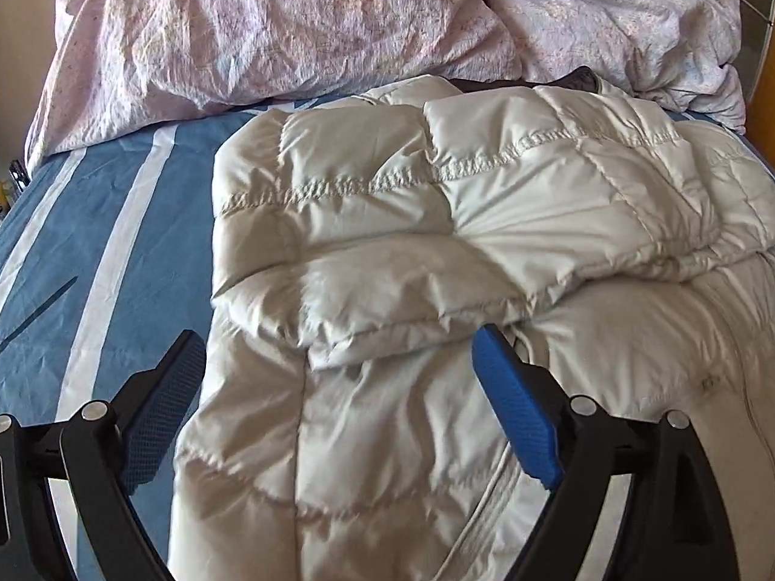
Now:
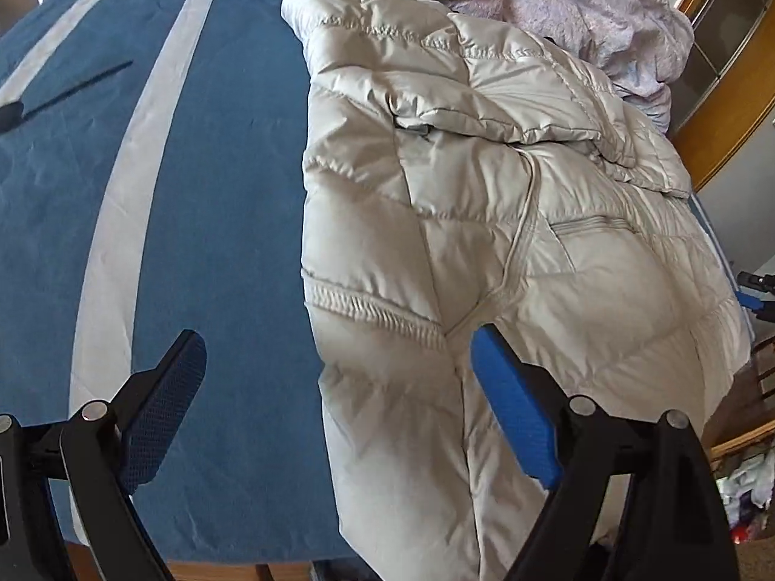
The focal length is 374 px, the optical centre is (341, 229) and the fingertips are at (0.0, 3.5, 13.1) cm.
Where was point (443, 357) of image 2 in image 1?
out of view
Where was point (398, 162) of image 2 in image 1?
[295, 431]
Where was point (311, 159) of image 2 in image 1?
[185, 441]
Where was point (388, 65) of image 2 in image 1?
[319, 246]
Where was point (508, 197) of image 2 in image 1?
[470, 450]
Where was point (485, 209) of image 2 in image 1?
[426, 479]
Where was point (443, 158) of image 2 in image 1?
[354, 422]
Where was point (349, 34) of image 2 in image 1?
[253, 220]
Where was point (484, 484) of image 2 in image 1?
out of view
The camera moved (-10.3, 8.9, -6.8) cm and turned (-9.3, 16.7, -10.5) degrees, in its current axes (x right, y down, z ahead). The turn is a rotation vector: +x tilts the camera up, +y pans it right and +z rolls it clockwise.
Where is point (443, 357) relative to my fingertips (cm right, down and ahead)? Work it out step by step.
Same point in image 1: out of view, so can't triangulate
Depth by eye: about 13.7 cm
Right of the camera: about 4.0 cm
Down from the camera: about 5.0 cm
From the fingertips = (right, down, depth) - fingertips = (4.0, 5.0, 13.7) - (0.0, 3.5, 13.1) = (4.0, 1.5, 0.6) cm
If I closed now, would that point be between the fingertips? maybe
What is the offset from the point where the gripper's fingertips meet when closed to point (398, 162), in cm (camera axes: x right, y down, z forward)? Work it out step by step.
Same point in image 1: (295, 431)
Lens distortion: large, but it mostly cancels out here
Without the rotation = (295, 431) rotated by (9.3, -16.7, 10.5) degrees = (152, 351)
Parallax in x = 152 - 398 = -246 px
Pixels from centre = 152 - 341 = -189 px
Depth = (focal length * move right - pixels from centre * move ahead) / parallax = (374 * (-10.3) - (-189) * (-6.8)) / (-246) = (-3852.2 - 1285.2) / (-246) = -5137.4 / (-246) = 20.9 cm
Right of the camera = (x - centre x) * depth / focal length = (398 - 341) * 20.9 / 374 = 3.2 cm
Down from the camera = (y - centre y) * depth / focal length = (162 - 229) * 20.9 / 374 = -3.7 cm
From the fingertips = (right, down, depth) - fingertips = (3.2, -3.7, 20.9) - (0.0, 3.5, 13.1) = (3.2, -7.2, 7.8) cm
If I closed now, would that point be between the fingertips? no
